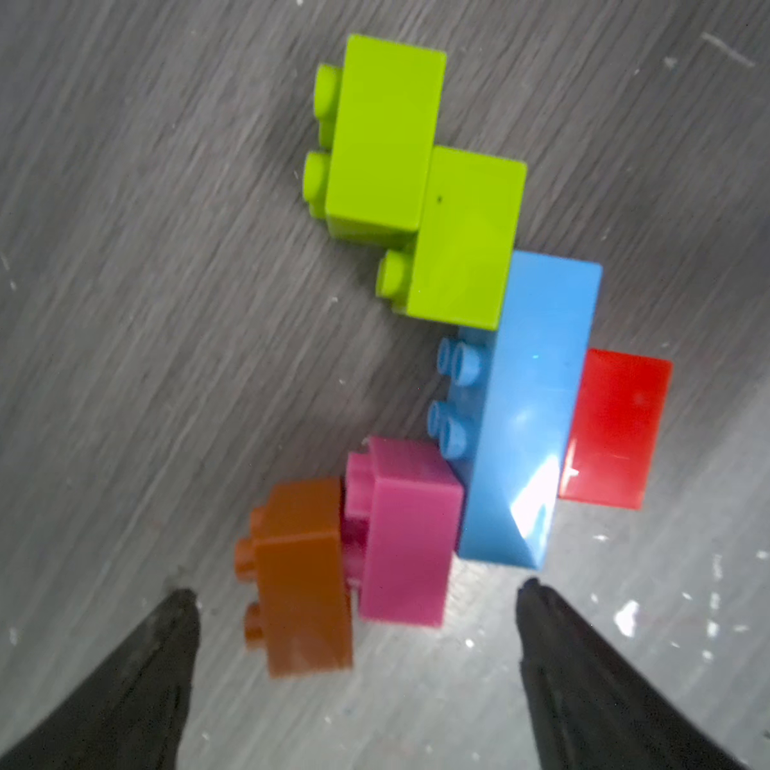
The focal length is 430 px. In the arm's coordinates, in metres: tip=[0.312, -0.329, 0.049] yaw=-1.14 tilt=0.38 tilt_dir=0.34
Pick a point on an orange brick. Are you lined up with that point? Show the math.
Orange brick: at (301, 579)
Where the gripper would land: (350, 617)
Offset right in the image ~ -0.009 m
Offset up in the image ~ 0.011 m
Image right, in the arm's axes = (cos(yaw), sin(yaw)) = (cos(-1.14), sin(-1.14)) = (0.418, -0.909)
Image up, in the arm's axes = (-sin(yaw), cos(yaw)) = (0.909, 0.418)
Move = offset right * image right + offset up * image up = -0.009 * (0.418, -0.909) + 0.011 * (0.909, 0.418) = (0.006, 0.013) m
Goal = tip + move = (0.312, -0.329) + (0.006, 0.013) = (0.318, -0.316) m
Distance to move = sqrt(0.006**2 + 0.013**2) = 0.014 m
Lined up (within 0.02 m)? 0.014 < 0.02, so yes
